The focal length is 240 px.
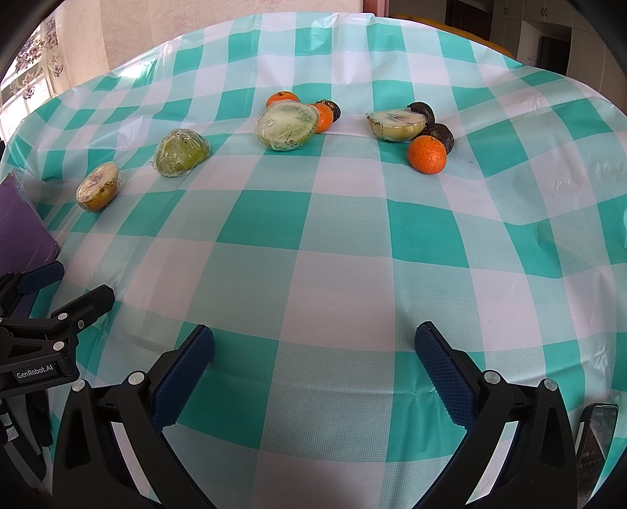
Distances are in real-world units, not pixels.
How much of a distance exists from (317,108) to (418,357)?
250 millimetres

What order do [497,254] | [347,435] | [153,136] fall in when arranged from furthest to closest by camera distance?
1. [153,136]
2. [497,254]
3. [347,435]

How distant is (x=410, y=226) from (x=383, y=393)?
111 millimetres

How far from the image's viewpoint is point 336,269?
13.9cm

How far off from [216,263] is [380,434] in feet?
0.432

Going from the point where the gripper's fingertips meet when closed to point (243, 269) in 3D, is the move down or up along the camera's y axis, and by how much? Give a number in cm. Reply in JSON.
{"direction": "up", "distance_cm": 3.1}

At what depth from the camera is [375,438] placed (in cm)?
8.4

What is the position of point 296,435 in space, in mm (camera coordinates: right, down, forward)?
(-8, 78, 87)

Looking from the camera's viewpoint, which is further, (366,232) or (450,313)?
(366,232)

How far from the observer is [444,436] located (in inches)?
3.17

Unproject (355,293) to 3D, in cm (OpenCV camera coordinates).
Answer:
(2.2, 1.8, 13.0)

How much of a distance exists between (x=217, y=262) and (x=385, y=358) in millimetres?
112

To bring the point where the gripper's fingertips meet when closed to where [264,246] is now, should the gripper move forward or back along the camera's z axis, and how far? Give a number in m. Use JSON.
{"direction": "forward", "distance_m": 0.021}

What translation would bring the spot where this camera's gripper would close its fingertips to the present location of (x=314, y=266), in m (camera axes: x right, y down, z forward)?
(-0.002, -0.033, 0.012)

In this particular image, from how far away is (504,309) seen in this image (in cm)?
11.9

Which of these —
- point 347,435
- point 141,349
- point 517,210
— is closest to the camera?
point 347,435

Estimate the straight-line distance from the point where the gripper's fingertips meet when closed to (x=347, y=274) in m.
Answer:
0.034

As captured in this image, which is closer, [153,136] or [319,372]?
[319,372]

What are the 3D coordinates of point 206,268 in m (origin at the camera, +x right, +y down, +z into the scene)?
(-0.068, 0.005, 0.140)

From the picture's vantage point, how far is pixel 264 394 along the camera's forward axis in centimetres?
9.9

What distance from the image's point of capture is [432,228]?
0.158m

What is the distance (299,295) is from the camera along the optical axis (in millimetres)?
130

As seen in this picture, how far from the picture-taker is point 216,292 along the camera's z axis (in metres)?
0.130

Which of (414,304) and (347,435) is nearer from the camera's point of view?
(347,435)

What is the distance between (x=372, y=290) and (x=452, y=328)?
52 mm

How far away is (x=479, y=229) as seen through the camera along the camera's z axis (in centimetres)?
15.9

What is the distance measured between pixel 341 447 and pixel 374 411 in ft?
0.074
